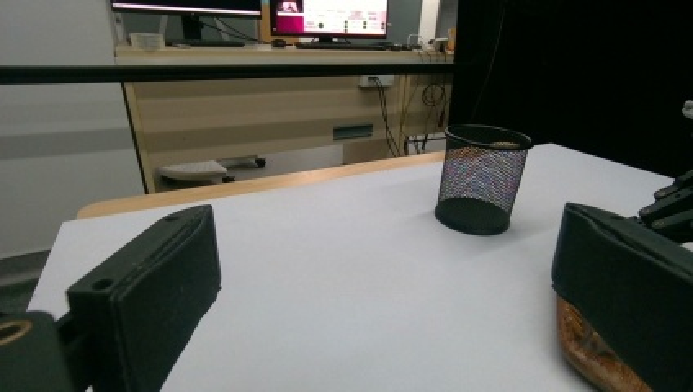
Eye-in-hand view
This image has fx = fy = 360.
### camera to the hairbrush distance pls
Approximately 21.5 centimeters.

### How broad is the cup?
Approximately 7.6 centimeters.

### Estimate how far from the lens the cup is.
Approximately 35.2 centimeters.

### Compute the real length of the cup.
Approximately 12.5 centimeters.

